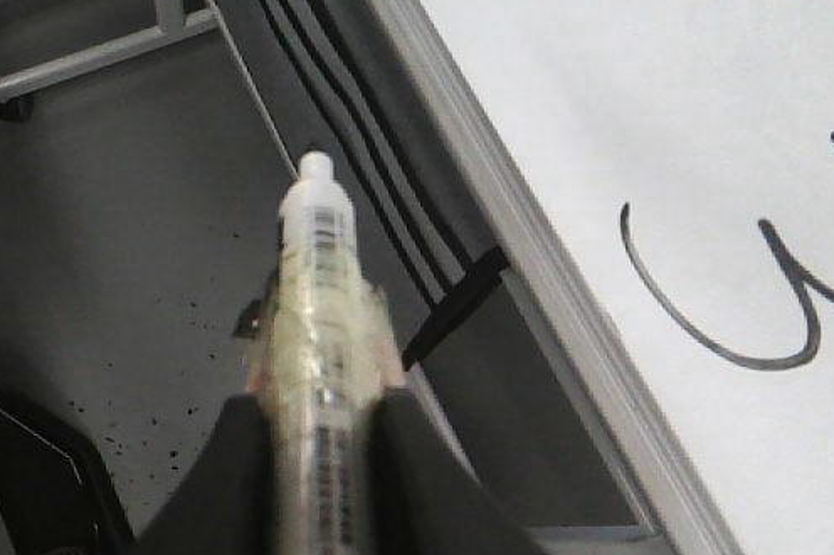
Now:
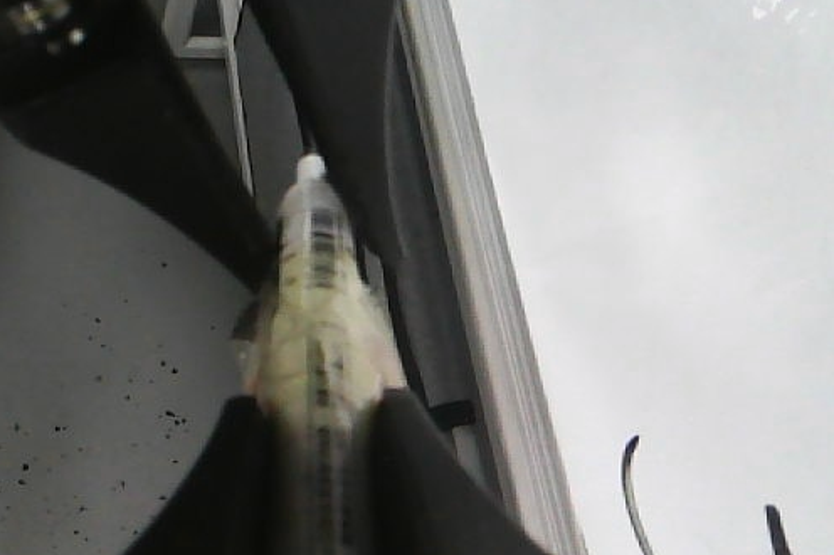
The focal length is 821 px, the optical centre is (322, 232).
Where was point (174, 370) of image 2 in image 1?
hidden
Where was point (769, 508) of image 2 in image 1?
[761, 223]
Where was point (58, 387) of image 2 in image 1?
[178, 376]
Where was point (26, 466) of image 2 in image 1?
[174, 453]
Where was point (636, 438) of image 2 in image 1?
[626, 205]
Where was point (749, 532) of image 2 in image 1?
[750, 252]
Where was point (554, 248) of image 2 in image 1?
[503, 59]
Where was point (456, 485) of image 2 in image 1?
on the gripper
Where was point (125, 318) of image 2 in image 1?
[216, 295]
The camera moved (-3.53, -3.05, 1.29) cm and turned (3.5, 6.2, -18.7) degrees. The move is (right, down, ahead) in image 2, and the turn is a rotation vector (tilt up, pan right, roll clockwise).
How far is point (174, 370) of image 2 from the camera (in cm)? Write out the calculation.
Same point in image 1: hidden, so can't triangulate
Depth ~ 110.2 cm
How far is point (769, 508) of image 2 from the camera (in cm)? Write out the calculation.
Same point in image 1: (761, 223)
Lens distortion: small
Corrected for the turn = (761, 223) rotated by (-3.5, -6.2, 18.7) degrees = (629, 393)
Disparity in x = 629 - 769 = -140 px
Pixels from centre = 629 - 322 = 307 px
Depth = (focal length * move right - pixels from centre * move ahead) / disparity = (821 * (-3.53) - 307 * 1.29) / (-140) = (-2898.13 - 396.03) / (-140) = -3294.16 / (-140) = 23.5 cm
